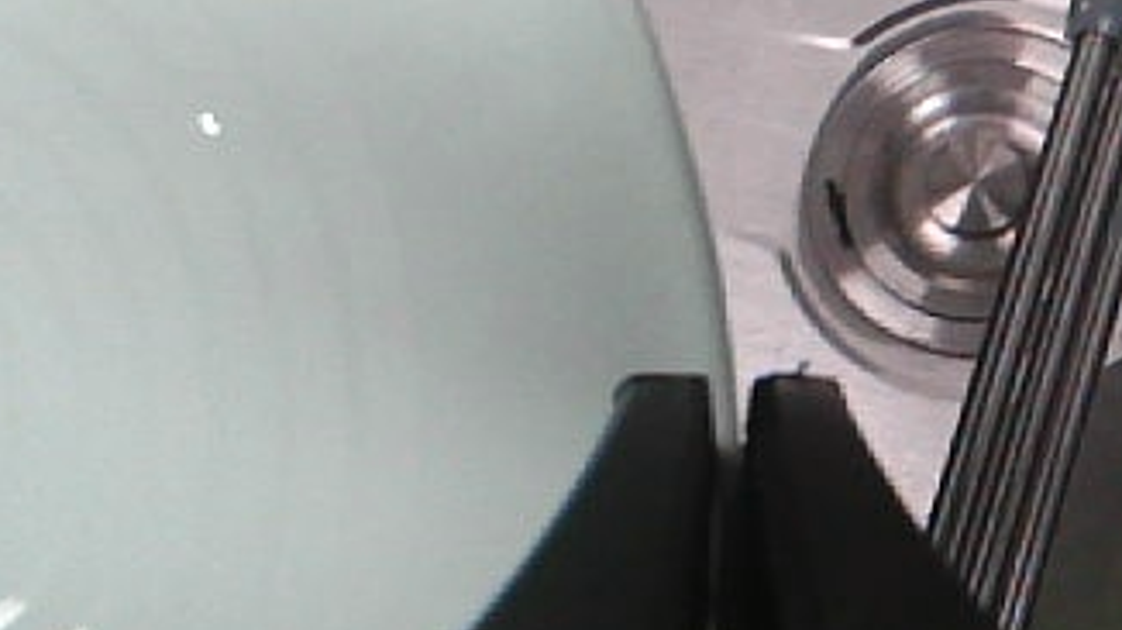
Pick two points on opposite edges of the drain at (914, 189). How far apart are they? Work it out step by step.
Real size ≈ 12.2 cm
Endpoints: (858, 359), (978, 0)
Size in the image = √((978 − 858)² + (359 − 0)²) = 379 px
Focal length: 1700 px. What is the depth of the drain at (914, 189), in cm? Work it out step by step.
Distance = focal length × real size / size in the image = 1700 × 12.2 / 379 = 54.7 cm
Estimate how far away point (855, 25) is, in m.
0.565
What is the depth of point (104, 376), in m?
0.147
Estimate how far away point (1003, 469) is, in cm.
30.8
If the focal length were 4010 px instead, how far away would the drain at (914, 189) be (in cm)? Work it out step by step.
Distance = focal length × real size / size in the image = 4010 × 12.2 / 379 = 129.1 cm
